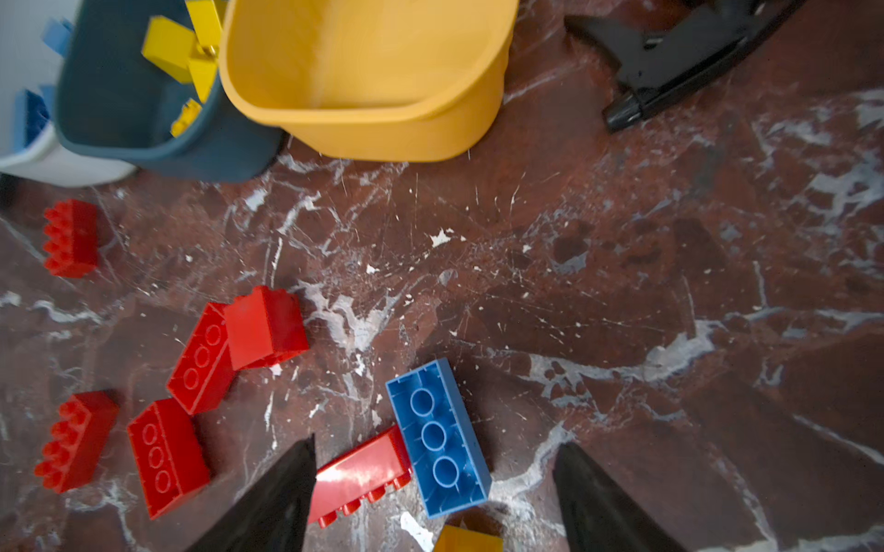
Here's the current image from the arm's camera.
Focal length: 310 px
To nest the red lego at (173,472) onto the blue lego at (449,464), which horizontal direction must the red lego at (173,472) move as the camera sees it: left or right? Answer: right
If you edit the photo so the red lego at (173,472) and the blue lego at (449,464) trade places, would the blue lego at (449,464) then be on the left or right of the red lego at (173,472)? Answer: left
